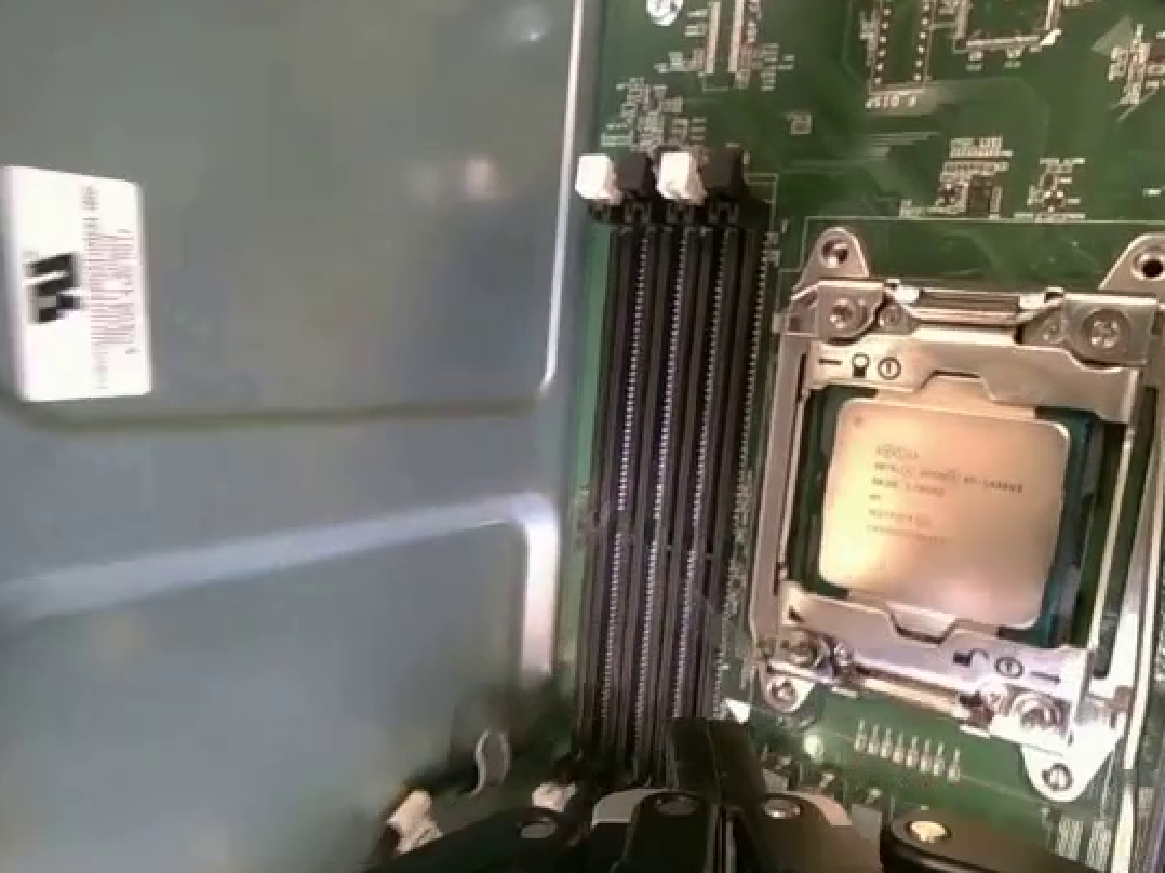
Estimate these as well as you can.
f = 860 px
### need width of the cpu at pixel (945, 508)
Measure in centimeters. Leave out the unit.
4.2

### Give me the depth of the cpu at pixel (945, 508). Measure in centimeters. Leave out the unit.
15.8

